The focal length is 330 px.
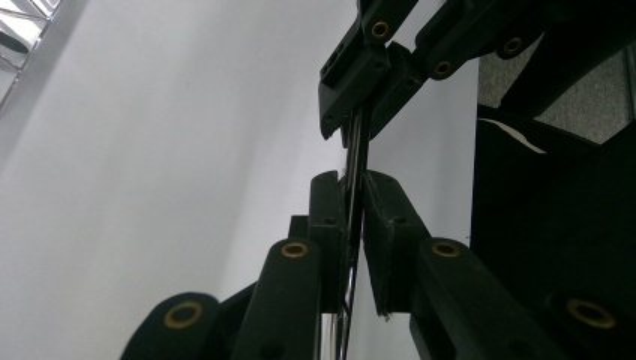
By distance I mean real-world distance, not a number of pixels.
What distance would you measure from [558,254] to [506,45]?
17.4 centimetres

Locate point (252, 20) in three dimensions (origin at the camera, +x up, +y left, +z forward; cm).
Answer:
(11.6, 4.8, 23.5)

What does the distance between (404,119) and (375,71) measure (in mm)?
123

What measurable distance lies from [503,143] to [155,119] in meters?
0.355

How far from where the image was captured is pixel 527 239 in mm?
235

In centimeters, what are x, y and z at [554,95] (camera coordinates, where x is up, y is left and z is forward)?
(12.2, -34.0, 46.6)

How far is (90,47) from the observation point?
0.720 feet

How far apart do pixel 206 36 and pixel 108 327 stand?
191mm

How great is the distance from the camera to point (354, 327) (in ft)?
0.591

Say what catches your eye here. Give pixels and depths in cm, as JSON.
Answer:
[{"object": "thin dark rod", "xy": [356, 150], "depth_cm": 10.1}]

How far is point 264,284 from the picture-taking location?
0.197 feet

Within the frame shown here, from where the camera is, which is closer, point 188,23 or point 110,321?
point 110,321

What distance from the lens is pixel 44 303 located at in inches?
6.81

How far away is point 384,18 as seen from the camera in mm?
85

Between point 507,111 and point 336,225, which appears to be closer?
point 336,225

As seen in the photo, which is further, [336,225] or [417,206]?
[417,206]

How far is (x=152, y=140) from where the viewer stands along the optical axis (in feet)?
0.668

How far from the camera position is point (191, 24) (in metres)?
0.230
